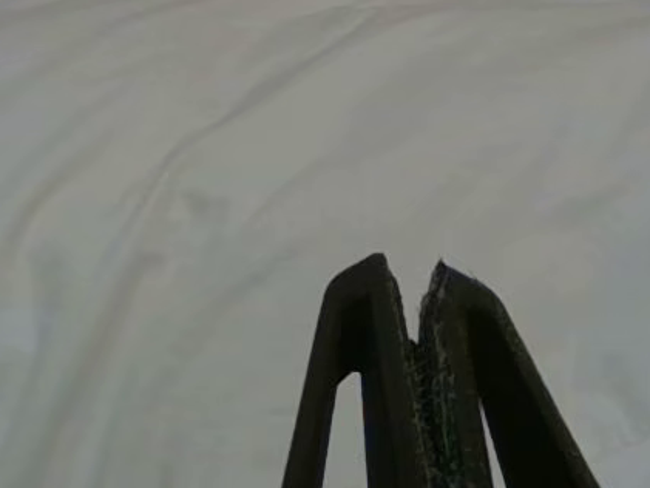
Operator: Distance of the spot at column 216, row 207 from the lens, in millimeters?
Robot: 403
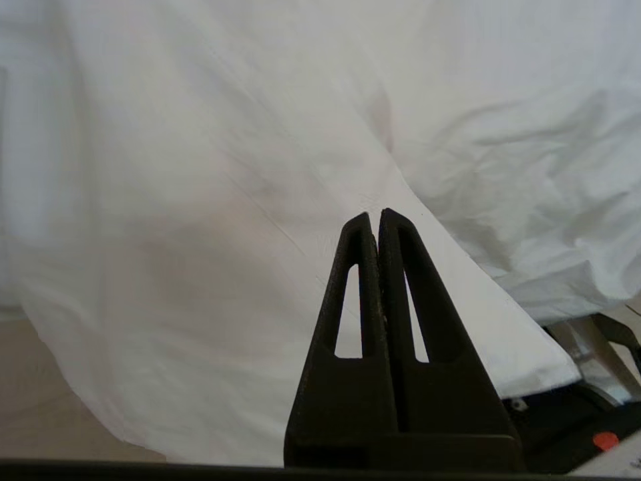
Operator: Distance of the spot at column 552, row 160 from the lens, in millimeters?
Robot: 337
